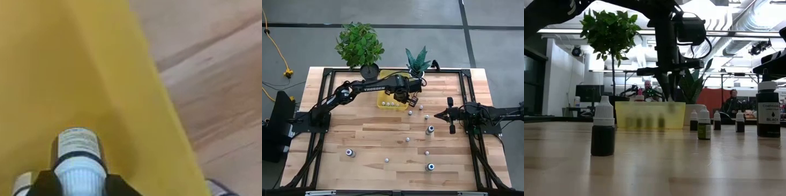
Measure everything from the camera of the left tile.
Camera-wise, the spot at 204,124 or the small food coloring bottle at 78,176, which is closer?
Options: the spot at 204,124 | the small food coloring bottle at 78,176
the small food coloring bottle at 78,176
the spot at 44,137 vs the spot at 65,135, which is further away
Options: the spot at 44,137 | the spot at 65,135
the spot at 44,137
What's the depth to the spot at 186,165?
Options: 0.416 m | 0.273 m | 0.179 m
0.179 m
Less than 0.4 m between the lens and the spot at 109,151?
Options: Yes | No
Yes
please estimate depth for the spot at 161,130
Options: 0.097 m | 0.185 m
0.185 m
how far the spot at 109,151 from the small food coloring bottle at 78,176
Options: 0.085 m | 0.166 m
0.085 m
